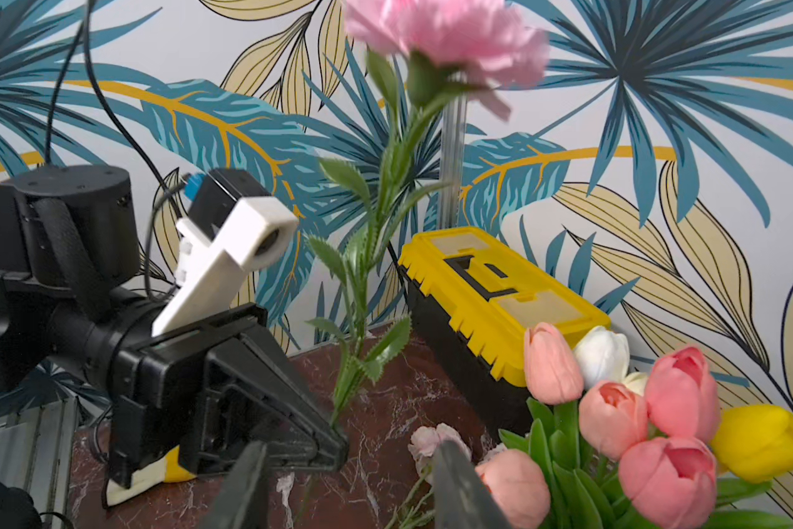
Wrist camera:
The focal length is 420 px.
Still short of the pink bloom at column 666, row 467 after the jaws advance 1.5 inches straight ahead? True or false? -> True
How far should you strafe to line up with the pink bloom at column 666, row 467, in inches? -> 5.9 inches to the right to line up with the pink bloom at column 666, row 467.
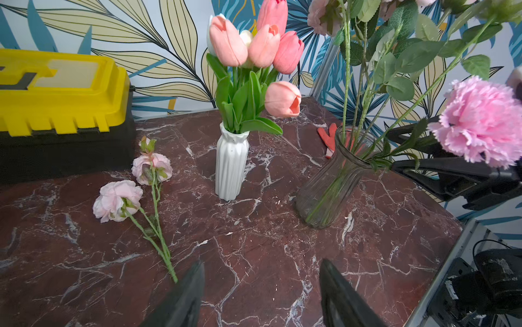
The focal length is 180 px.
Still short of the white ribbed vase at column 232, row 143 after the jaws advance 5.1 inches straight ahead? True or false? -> True
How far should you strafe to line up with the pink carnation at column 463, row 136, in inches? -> 7.8 inches to the right to line up with the pink carnation at column 463, row 136.
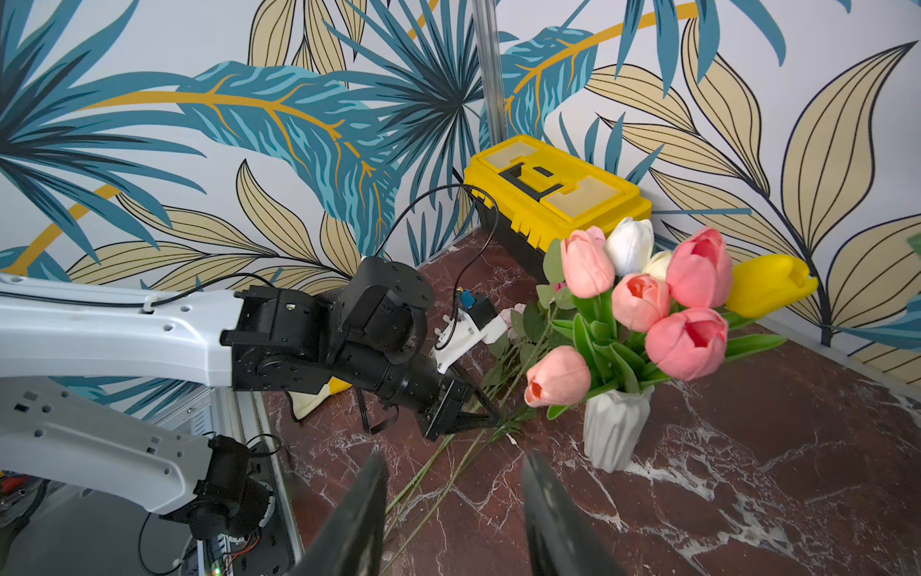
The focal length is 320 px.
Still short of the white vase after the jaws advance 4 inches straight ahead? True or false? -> True
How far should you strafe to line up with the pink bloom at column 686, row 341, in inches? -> 5.0 inches to the right to line up with the pink bloom at column 686, row 341.
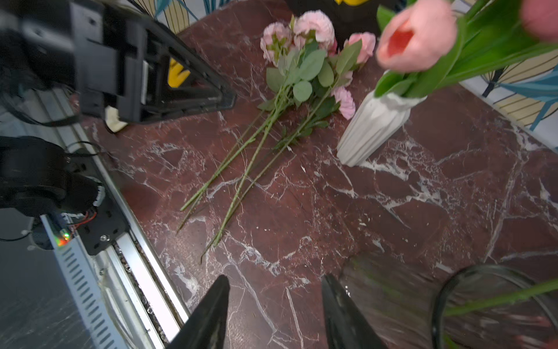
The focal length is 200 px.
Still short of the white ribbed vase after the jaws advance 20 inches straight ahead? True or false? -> False
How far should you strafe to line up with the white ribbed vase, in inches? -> 5.3 inches to the right to line up with the white ribbed vase.
